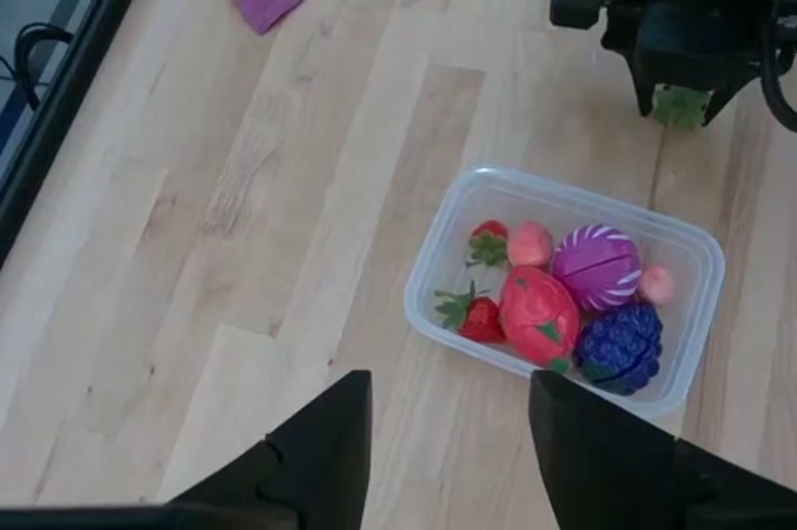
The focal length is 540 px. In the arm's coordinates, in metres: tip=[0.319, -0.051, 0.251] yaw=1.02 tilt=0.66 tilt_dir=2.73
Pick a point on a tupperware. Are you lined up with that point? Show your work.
Tupperware: at (559, 284)
Going straight down, the gripper lands at: (464, 450)
Offset right in the image ≈ 0.062 m
Offset up in the image ≈ 0.097 m
Image right, in the arm's axes = (cos(yaw), sin(yaw)) = (cos(1.02), sin(1.02)) = (0.523, 0.852)
Image up, in the arm's axes = (-sin(yaw), cos(yaw)) = (-0.852, 0.523)
Move = offset right × image right + offset up × image up = 0.062 × (0.523, 0.852) + 0.097 × (-0.852, 0.523) = (-0.050, 0.104) m
New position = tip + move = (0.319, -0.051) + (-0.050, 0.104) = (0.269, 0.053) m
Length of the move = √((-0.050)² + 0.104²) = 0.115 m
Lined up (within 0.02 m)? 0.115 ≥ 0.02, so no
